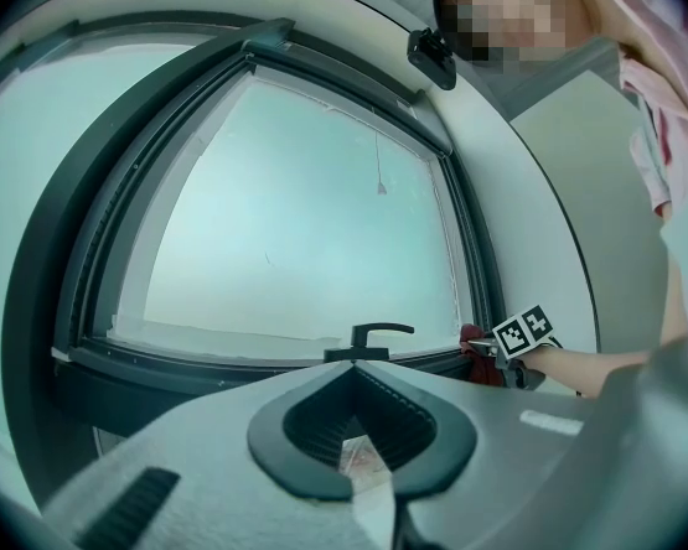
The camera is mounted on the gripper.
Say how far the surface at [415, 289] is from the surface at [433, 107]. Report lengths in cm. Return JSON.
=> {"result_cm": 105.9}
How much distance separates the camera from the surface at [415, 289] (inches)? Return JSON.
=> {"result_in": 17.6}
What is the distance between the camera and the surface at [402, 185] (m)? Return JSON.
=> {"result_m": 0.543}
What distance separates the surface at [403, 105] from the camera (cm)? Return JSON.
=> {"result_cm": 90.1}
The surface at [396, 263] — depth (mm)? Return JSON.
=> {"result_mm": 436}
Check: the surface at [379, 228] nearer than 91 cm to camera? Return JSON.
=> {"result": true}
